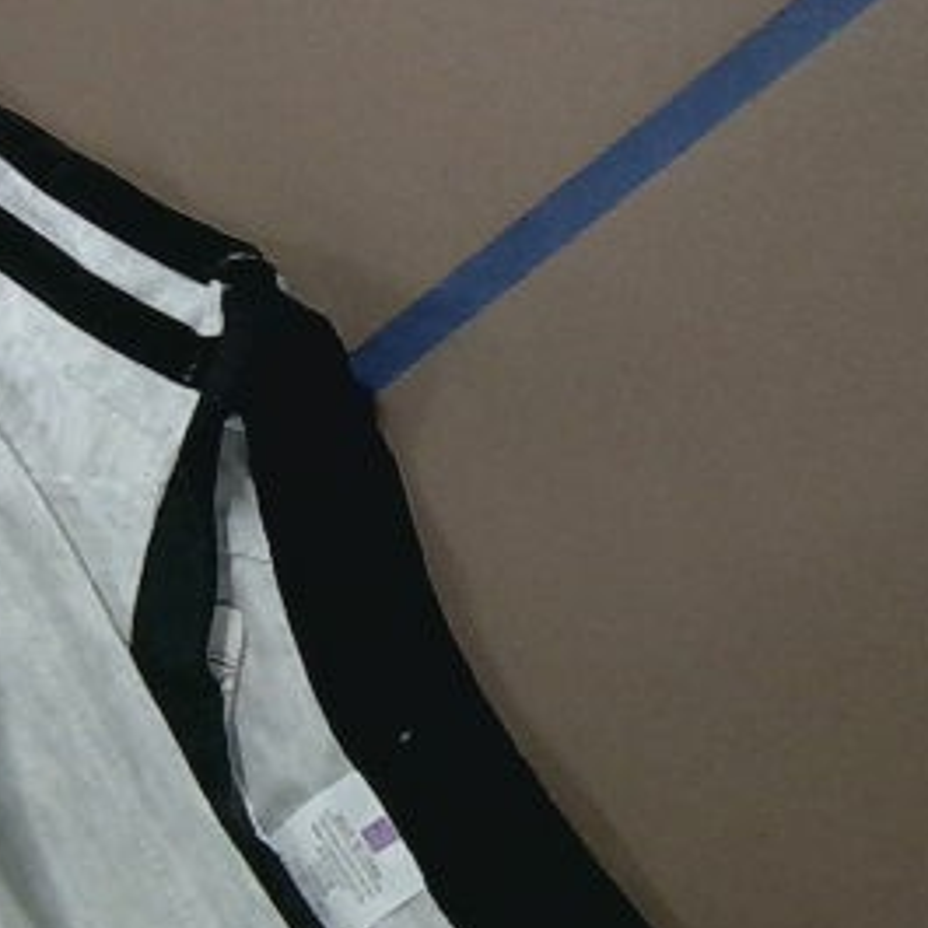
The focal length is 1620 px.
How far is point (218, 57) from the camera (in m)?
0.333
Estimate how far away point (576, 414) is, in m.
0.298
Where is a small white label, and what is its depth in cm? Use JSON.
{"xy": [344, 852], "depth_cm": 30.2}
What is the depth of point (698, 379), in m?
0.290
